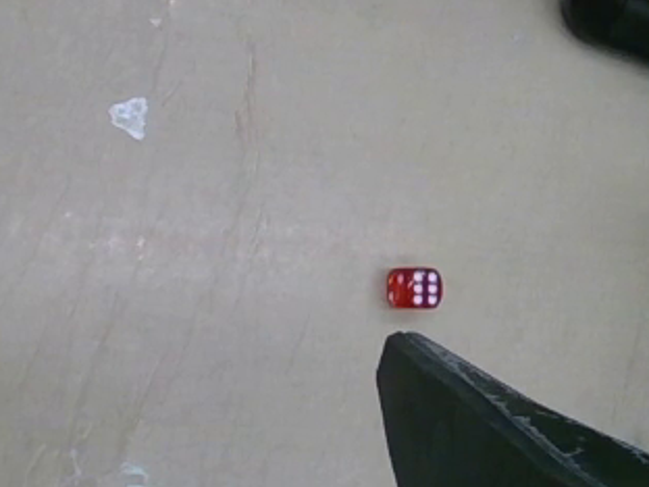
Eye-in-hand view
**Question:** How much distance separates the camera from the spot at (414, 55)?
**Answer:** The z-distance from the camera to the spot at (414, 55) is 41.8 cm.

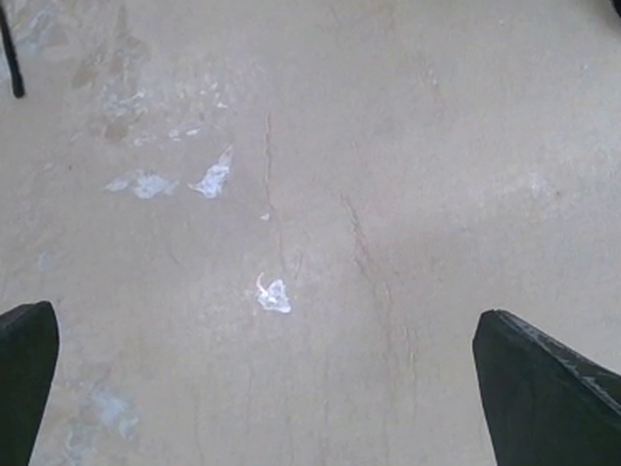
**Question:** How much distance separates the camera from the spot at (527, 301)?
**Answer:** The z-distance from the camera to the spot at (527, 301) is 34.8 cm.

